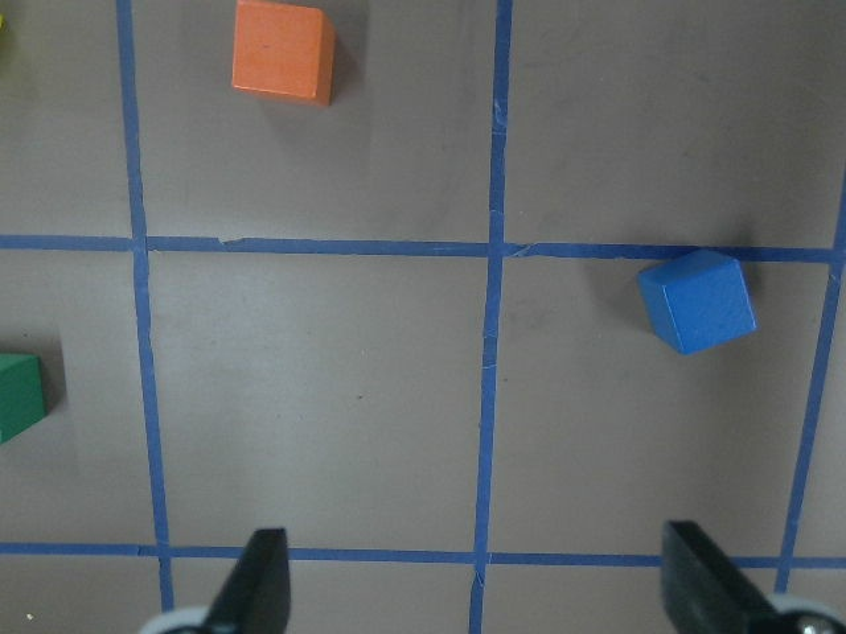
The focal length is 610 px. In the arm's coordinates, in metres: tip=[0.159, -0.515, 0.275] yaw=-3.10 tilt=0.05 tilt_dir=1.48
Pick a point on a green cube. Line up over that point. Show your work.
Green cube: at (21, 396)
Spot straight below the gripper: (445, 337)
Error right in the image ≈ -0.294 m
Error up in the image ≈ -0.032 m
Image right, in the arm's axes = (cos(yaw), sin(yaw)) = (cos(-3.10), sin(-3.10)) = (-0.999, -0.042)
Image up, in the arm's axes = (-sin(yaw), cos(yaw)) = (0.042, -0.999)
Move = error right × image right + error up × image up = -0.294 × (-0.999, -0.042) + (-0.032) × (0.042, -0.999) = (0.292, 0.044) m
Target = tip + move = (0.159, -0.515) + (0.292, 0.044) = (0.451, -0.471) m
Distance to move = √(0.292² + 0.044²) = 0.295 m
Lined up before the move (within 0.02 m)? 0.295 ≥ 0.02, so no
